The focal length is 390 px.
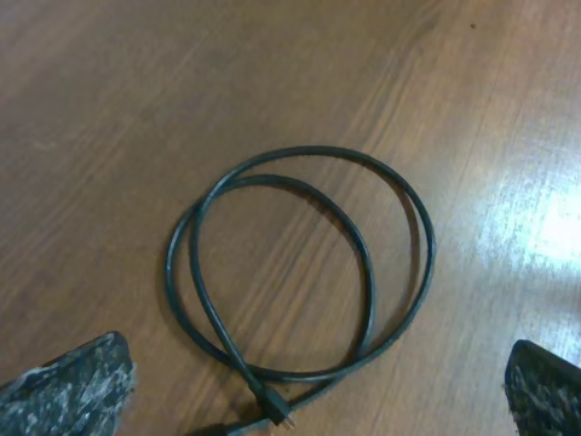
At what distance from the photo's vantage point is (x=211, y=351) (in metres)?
0.24

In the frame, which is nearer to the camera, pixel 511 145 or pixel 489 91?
pixel 511 145

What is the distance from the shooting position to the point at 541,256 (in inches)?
10.82

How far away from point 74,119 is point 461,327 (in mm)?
322

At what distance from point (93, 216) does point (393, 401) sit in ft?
0.76

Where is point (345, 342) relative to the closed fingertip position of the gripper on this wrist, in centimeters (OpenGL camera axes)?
(2.8, -4.5, -15.4)

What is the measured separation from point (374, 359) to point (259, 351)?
0.237 ft

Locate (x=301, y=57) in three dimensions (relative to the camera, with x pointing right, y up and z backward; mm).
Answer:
(11, 142, -348)

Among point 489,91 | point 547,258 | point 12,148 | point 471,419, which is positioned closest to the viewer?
point 471,419

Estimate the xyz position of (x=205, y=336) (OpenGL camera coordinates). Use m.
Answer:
(-0.052, -0.073, -0.250)

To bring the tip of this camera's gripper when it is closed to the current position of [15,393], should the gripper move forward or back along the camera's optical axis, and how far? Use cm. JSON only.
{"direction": "back", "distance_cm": 2.7}

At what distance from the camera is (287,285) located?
263mm

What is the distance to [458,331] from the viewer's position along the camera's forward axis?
25.2cm

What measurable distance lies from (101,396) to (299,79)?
300 millimetres

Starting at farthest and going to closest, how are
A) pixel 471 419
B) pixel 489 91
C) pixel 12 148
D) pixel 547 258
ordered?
pixel 489 91, pixel 12 148, pixel 547 258, pixel 471 419

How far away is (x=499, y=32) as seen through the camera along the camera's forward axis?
1.219 feet

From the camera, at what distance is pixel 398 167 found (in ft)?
0.99

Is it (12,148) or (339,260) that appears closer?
(339,260)

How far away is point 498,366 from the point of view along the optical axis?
24.3 cm

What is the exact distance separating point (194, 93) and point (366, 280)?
0.20 metres

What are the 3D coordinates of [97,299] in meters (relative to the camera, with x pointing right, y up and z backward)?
(-0.121, -0.051, -0.258)

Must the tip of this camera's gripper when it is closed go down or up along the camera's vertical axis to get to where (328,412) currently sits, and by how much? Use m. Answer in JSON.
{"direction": "down", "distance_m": 0.082}

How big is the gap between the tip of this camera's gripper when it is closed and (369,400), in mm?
165

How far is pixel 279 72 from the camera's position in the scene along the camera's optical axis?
340 millimetres

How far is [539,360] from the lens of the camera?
0.08 meters

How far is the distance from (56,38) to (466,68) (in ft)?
1.18
